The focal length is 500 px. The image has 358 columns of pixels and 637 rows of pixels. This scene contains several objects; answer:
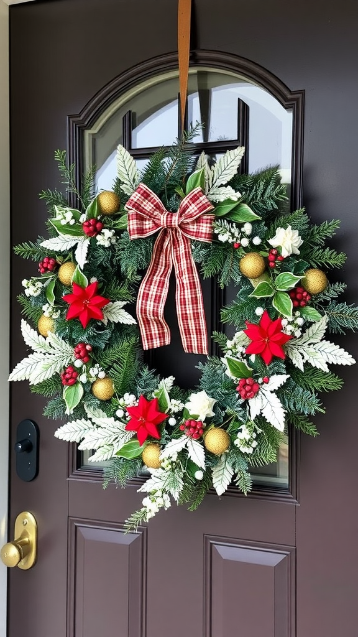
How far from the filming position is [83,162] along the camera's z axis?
1.13 metres

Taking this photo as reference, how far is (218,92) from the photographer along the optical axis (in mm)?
1053

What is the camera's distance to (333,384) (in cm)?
92

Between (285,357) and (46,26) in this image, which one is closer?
(285,357)

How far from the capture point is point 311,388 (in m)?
0.90

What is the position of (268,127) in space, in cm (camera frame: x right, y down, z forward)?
(18, -39, 102)

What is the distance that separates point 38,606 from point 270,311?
0.88 meters

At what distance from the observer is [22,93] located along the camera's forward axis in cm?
116

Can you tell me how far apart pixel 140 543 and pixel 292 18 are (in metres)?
1.13

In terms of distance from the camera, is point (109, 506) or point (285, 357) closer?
point (285, 357)

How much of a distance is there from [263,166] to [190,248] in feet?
0.81

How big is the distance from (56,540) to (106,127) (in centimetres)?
95

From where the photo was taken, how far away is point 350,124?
3.18 feet

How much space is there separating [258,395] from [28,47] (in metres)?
0.94

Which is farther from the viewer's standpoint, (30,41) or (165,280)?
(30,41)

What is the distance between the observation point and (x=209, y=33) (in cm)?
103

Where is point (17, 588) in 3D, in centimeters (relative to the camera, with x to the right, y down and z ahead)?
(-38, 64, 118)

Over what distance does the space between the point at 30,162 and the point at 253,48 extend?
54 centimetres

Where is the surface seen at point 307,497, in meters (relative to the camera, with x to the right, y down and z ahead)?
(0.26, 0.36, 1.01)

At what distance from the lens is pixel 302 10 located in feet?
3.24

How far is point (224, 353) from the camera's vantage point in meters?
1.05
